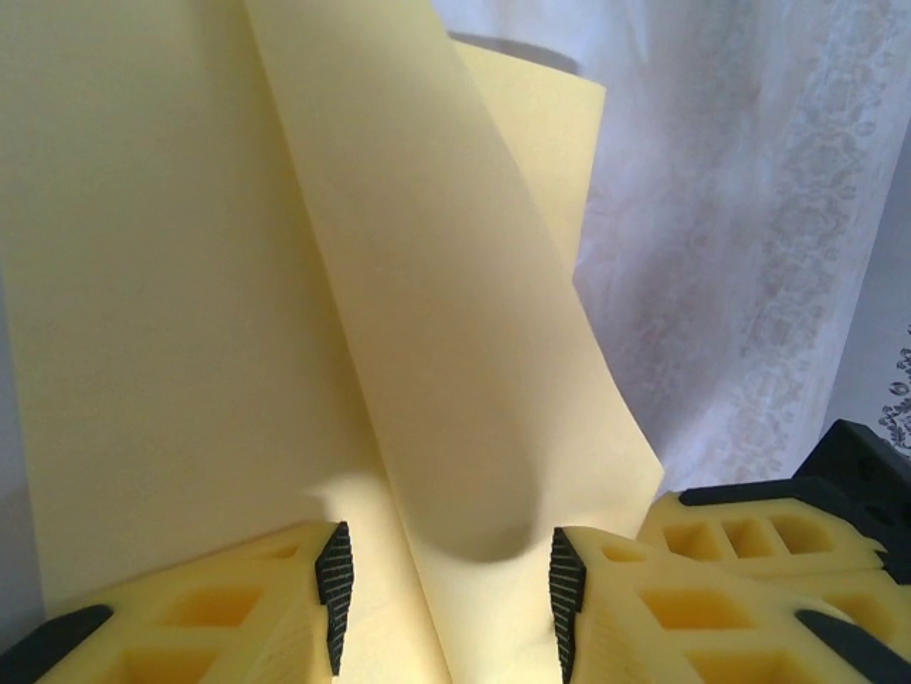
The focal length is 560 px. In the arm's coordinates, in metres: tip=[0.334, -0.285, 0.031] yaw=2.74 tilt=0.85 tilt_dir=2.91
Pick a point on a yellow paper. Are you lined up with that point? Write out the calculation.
Yellow paper: pixel (510, 441)
Going straight down, the gripper lands at: (398, 519)
Error right in the picture ≈ 0.019 m
Error up in the picture ≈ 0.011 m
Picture right, in the arm's axes = (cos(yaw), sin(yaw)) = (cos(2.74), sin(2.74)) = (-0.920, 0.391)
Picture up, in the arm's axes = (-sin(yaw), cos(yaw)) = (-0.391, -0.920)
Move = error right × picture right + error up × picture up = 0.019 × (-0.920, 0.391) + 0.011 × (-0.391, -0.920) = (-0.022, -0.003) m
Target = tip + move = (0.334, -0.285) + (-0.022, -0.003) = (0.312, -0.288) m
Length of the move = √((-0.022)² + (-0.003)²) = 0.022 m
Lined up (within 0.02 m)? 0.022 ≥ 0.02, so no
